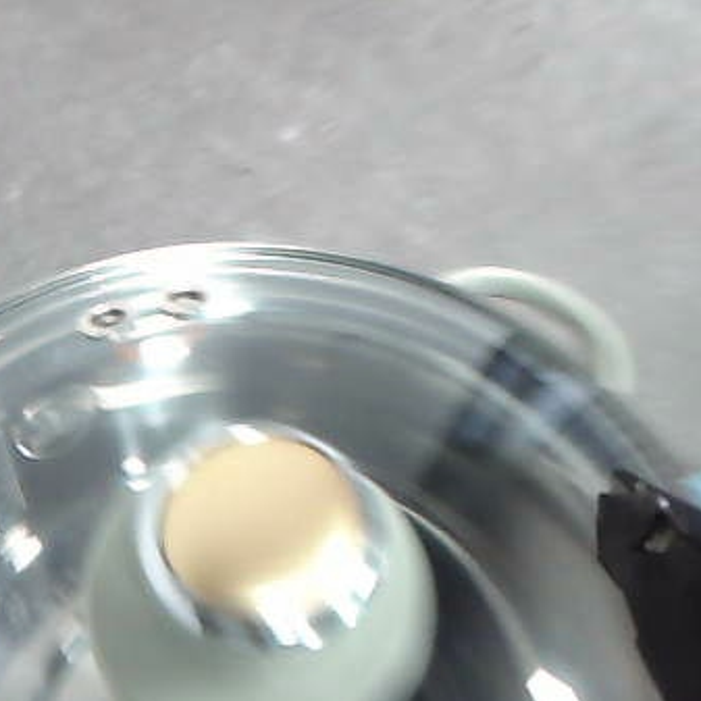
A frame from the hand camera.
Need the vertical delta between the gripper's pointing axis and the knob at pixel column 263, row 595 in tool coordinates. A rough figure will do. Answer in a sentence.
Move 0.03 m down.
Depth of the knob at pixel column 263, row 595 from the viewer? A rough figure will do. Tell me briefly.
0.17 m.
